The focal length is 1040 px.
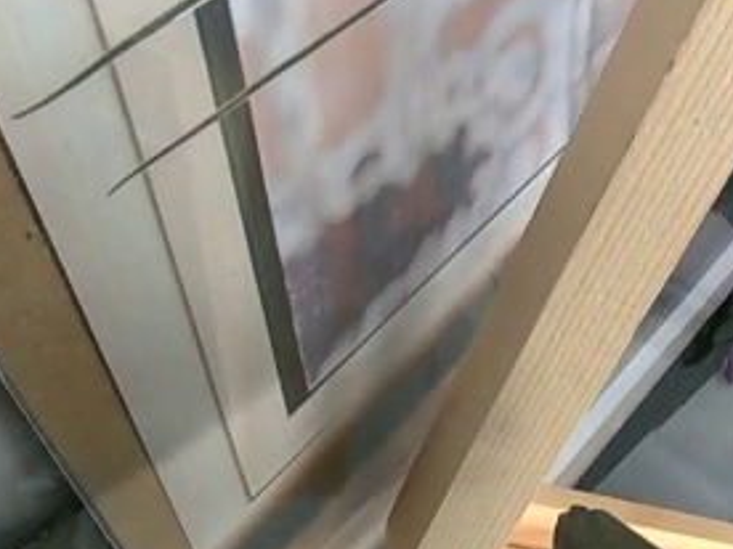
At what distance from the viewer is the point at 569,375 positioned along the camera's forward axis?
0.157 meters

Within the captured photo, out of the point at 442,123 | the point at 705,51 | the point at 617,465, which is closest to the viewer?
the point at 705,51

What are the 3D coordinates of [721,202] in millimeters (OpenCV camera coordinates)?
(111, -22, 330)

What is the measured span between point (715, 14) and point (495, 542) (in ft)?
0.306

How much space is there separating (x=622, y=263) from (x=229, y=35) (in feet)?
0.204

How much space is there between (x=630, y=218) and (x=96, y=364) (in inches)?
2.84

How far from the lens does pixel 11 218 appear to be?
0.106 meters

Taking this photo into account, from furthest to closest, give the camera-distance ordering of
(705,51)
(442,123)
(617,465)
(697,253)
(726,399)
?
(726,399), (617,465), (697,253), (442,123), (705,51)

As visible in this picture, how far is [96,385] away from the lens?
128mm

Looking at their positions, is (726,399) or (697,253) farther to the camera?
(726,399)

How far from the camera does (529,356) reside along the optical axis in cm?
15.4

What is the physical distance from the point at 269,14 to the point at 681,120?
5.3 centimetres

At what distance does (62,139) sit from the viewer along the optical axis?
0.107m

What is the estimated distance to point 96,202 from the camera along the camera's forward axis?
0.114 meters

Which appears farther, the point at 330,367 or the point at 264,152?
the point at 330,367

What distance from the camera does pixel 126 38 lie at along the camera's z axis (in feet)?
0.353

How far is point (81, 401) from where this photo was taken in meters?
0.127

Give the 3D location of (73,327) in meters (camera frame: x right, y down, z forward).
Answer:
(-0.034, 0.006, 0.120)

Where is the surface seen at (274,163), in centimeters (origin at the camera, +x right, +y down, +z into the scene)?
(-1.2, -1.4, 13.6)

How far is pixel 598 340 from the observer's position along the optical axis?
0.503ft

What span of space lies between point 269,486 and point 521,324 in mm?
52

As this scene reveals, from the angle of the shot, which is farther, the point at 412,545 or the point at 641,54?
the point at 412,545
